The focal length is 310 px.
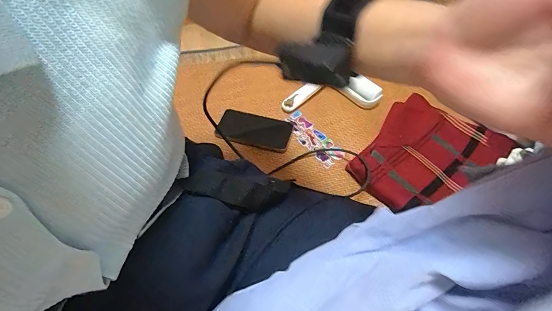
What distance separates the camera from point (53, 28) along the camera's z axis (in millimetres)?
157

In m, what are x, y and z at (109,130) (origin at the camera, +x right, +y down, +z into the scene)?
(-0.101, -0.015, 0.187)

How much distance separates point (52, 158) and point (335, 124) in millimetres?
579

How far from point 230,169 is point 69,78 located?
0.210 m

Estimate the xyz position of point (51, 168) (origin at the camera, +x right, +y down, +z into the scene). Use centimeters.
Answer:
(-12.6, 0.7, 17.3)

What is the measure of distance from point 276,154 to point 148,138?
0.441 meters

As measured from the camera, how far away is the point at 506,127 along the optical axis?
0.635 feet

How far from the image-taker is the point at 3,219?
0.533 ft

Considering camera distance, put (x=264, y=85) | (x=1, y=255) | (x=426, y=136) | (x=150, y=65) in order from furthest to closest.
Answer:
(x=264, y=85) > (x=426, y=136) > (x=150, y=65) > (x=1, y=255)

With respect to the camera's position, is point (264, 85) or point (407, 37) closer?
point (407, 37)

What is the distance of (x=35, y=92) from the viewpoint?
6.34 inches

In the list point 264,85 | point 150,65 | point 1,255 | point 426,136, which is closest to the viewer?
point 1,255

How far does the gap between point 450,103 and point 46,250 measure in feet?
0.881

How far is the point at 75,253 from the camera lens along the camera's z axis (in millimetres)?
191

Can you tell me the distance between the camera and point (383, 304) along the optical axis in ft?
0.797

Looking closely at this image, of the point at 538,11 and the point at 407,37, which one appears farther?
the point at 407,37

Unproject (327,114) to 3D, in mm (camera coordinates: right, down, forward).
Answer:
(116, -92, 699)

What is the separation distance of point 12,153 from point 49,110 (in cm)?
2.8

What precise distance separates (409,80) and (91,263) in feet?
0.840

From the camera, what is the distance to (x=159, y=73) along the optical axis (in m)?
0.215

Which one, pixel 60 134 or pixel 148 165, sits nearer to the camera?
pixel 60 134

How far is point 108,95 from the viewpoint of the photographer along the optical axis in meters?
0.183

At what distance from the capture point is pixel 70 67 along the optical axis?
0.167 m
